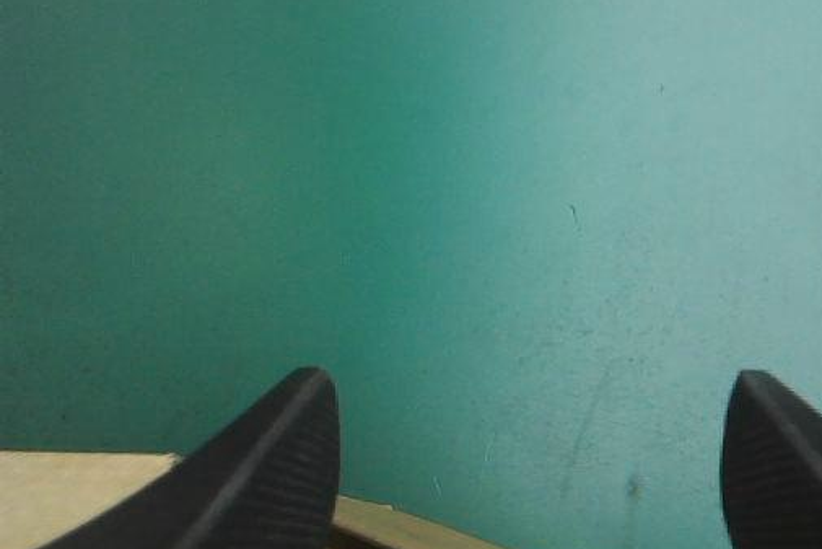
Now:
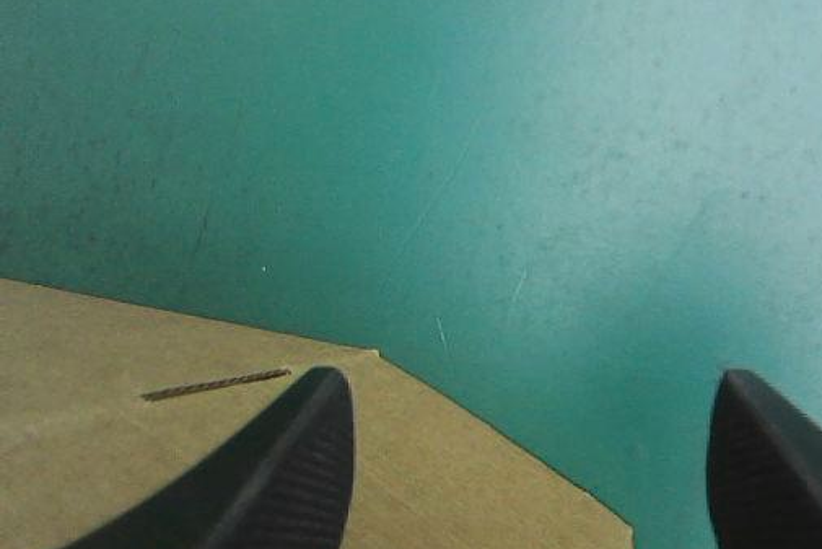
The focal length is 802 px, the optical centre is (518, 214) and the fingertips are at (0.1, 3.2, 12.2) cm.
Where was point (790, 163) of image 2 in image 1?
[654, 336]
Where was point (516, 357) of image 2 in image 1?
[492, 494]
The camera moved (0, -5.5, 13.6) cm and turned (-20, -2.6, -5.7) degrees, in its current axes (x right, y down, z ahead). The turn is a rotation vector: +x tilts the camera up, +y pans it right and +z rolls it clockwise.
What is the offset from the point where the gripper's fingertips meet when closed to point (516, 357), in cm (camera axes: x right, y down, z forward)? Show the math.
In image 1: (492, 494)
Lens distortion: small
Corrected for the turn = (492, 494) rotated by (20, 2.6, 5.7) degrees = (517, 202)
Parallax in y = 202 − 357 = -155 px
Pixels from centre = 202 − 214 = -12 px
Depth = (focal length × move down − pixels from centre × move ahead) / parallax = (802 × (-5.5) − (-12) × 13.6) / (-155) = (-4411 − (-163.2)) / (-155) = -4247.8 / (-155) = 27.4 cm
Right of the camera = (x − centre x) × depth / focal length = (516 − 518) × 27.4 / 802 = -0.1 cm
Down from the camera = (y − centre y) × depth / focal length = (357 − 214) × 27.4 / 802 = 4.9 cm
Offset = (right, down, depth) − fingertips = (-0.1, 4.9, 27.4) − (0.1, 3.2, 12.2) = (-0.2, 1.7, 15.2) cm
Would closing now pinch that exact spot? no
